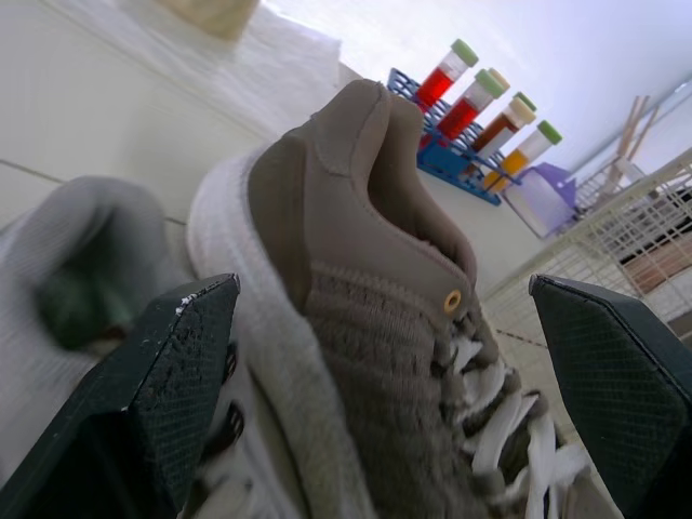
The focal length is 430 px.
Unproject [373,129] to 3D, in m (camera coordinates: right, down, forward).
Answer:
(0.010, -0.049, 0.161)

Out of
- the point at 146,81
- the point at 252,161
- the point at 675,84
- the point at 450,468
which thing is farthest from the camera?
the point at 675,84

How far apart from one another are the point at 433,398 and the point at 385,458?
0.024 meters

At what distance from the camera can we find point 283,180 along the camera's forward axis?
164mm

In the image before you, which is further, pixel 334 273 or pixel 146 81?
pixel 146 81

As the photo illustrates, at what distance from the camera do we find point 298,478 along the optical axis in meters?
0.148

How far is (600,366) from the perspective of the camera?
0.075 m

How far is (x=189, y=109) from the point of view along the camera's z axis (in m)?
0.275

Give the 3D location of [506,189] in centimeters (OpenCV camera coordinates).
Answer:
(26.2, -11.1, 69.3)

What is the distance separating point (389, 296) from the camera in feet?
0.462

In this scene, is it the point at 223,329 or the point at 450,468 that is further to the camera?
the point at 450,468

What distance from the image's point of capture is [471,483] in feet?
0.428

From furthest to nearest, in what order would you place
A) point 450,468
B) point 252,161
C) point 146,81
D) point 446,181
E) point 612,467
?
point 446,181
point 146,81
point 252,161
point 450,468
point 612,467

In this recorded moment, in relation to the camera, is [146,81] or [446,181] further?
[446,181]

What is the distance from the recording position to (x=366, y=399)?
136mm

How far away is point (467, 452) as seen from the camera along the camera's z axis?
0.135 metres

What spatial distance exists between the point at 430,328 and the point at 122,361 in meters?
0.103

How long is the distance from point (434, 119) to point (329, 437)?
446mm

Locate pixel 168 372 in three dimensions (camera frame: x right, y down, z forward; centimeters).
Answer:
(-2.7, 1.8, 6.5)

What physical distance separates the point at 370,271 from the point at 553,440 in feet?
0.330

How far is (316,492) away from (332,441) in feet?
0.062

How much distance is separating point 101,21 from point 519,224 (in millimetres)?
597

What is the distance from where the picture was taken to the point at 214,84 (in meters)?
0.314
